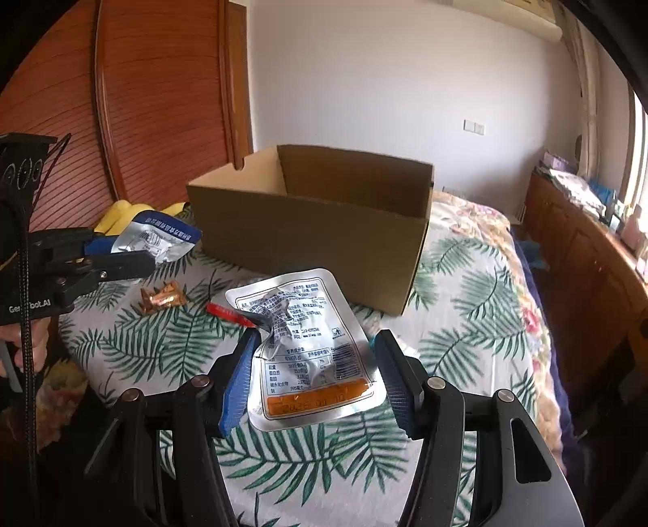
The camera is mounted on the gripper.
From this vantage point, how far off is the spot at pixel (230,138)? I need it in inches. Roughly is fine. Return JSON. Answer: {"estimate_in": 46}
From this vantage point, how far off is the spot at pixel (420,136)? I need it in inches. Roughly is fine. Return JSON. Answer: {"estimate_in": 64}
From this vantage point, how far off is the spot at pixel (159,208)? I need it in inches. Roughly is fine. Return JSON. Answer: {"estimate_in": 35}
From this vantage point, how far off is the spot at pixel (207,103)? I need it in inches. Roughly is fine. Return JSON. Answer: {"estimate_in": 37}
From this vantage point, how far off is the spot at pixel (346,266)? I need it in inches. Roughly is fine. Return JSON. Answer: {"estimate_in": 10}
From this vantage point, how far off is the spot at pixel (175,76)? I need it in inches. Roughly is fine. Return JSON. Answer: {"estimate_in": 27}
